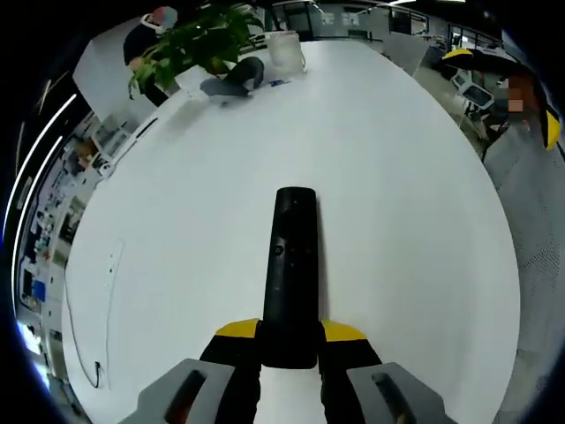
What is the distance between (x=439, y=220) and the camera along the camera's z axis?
147 mm

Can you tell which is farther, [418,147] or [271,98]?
[271,98]

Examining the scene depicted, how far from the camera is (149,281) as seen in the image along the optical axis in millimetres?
180

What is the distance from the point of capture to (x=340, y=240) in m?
0.16

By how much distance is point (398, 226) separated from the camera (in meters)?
0.15

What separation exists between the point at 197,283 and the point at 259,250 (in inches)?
3.02

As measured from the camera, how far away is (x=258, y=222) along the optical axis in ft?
0.61

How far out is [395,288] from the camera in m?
0.13

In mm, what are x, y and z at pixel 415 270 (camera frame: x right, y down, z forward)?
(107, 38, 134)

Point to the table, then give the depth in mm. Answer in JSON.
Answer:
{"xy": [415, 221], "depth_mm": 153}

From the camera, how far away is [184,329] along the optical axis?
14.7 centimetres

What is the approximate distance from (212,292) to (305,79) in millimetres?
466

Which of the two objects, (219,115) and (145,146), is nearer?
(219,115)

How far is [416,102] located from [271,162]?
324 millimetres

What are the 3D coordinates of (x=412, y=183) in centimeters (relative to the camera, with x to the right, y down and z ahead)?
(13.3, -4.8, 17.2)

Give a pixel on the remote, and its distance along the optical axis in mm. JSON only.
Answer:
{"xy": [290, 274], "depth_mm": 121}

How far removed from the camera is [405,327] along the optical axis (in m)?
0.12

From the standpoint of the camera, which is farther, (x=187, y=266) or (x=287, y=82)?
(x=287, y=82)

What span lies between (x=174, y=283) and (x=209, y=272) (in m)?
0.05
